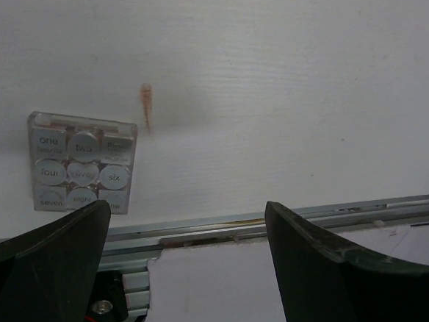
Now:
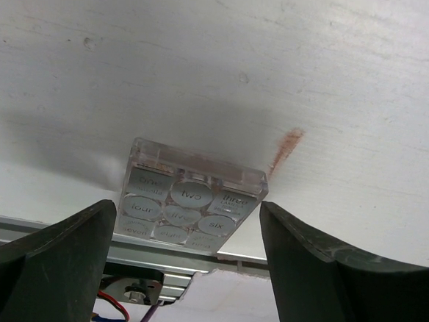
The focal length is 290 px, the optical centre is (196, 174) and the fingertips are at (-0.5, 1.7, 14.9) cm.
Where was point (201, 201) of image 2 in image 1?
[93, 152]
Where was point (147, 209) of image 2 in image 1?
[54, 172]
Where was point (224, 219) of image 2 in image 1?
[117, 168]
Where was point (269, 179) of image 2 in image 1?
[150, 131]
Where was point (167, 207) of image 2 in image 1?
[70, 166]
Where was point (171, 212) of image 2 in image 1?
[74, 171]
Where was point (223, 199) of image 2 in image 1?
[108, 146]
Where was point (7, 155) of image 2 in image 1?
out of view
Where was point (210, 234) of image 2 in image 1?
[113, 190]
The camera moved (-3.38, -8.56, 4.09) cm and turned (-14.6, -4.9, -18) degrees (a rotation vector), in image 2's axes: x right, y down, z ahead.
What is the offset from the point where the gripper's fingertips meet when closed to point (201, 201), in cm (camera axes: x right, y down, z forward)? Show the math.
Same point in image 1: (93, 152)
Lens distortion: small
Without the rotation = (93, 152) rotated by (14.6, 4.9, 18) degrees = (138, 48)
Disparity in y = 48 − 201 = -153 px
Pixels from centre = 48 − 174 = -126 px
Depth = (focal length × move down − pixels from centre × move ahead) / disparity = (290 × (-8.56) − (-126) × 4.09) / (-153) = (-2482.4 − (-515.34)) / (-153) = -1967.06 / (-153) = 12.9 cm
Right of the camera = (x − centre x) × depth / focal length = (201 − 196) × 12.9 / 290 = 0.2 cm
Down from the camera = (y − centre y) × depth / focal length = (201 − 174) × 12.9 / 290 = 1.2 cm
From the fingertips = (right, down, depth) − fingertips = (0.2, 1.2, 12.9) − (-0.5, 1.7, 14.9) = (0.7, -0.5, -2.0) cm
Between the fingers? no
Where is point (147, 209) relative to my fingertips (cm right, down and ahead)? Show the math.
Same point in image 1: (54, 172)
Lens distortion: small
Without the rotation = (54, 172) rotated by (14.6, 4.9, 18) degrees = (96, 57)
Disparity in y = 57 − 209 = -152 px
Pixels from centre = 57 − 174 = -117 px
Depth = (focal length × move down − pixels from centre × move ahead) / disparity = (290 × (-8.56) − (-117) × 4.09) / (-152) = (-2482.4 − (-478.53)) / (-152) = -2003.87 / (-152) = 13.2 cm
Right of the camera = (x − centre x) × depth / focal length = (147 − 196) × 13.2 / 290 = -2.2 cm
Down from the camera = (y − centre y) × depth / focal length = (209 − 174) × 13.2 / 290 = 1.6 cm
From the fingertips = (right, down, depth) − fingertips = (-2.2, 1.6, 13.2) − (-0.5, 1.7, 14.9) = (-1.7, -0.1, -1.7) cm
Between the fingers? maybe
